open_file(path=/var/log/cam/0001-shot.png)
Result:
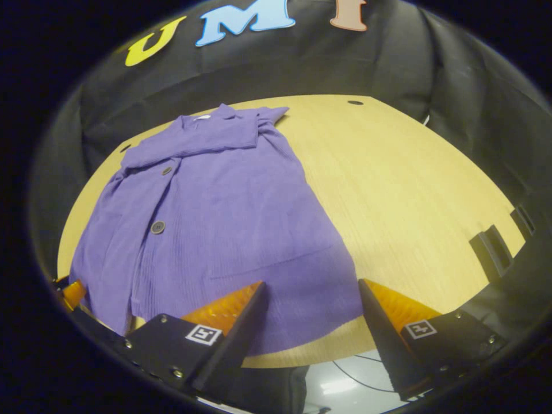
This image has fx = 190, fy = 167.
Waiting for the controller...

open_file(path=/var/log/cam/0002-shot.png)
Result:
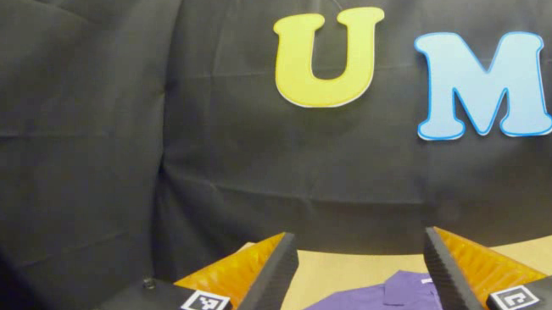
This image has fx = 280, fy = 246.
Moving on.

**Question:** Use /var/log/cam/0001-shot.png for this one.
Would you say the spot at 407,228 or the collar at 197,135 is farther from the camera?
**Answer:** That's the collar at 197,135.

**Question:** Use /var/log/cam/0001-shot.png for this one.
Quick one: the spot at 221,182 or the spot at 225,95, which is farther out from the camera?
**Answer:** The spot at 225,95 lies farther out.

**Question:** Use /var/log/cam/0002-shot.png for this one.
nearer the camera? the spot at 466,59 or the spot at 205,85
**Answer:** It's the spot at 466,59.

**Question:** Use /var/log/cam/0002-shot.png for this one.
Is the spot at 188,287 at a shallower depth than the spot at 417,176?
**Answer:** Yep

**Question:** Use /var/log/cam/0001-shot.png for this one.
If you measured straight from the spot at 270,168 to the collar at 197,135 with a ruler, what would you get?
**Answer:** roughly 20.6 centimeters

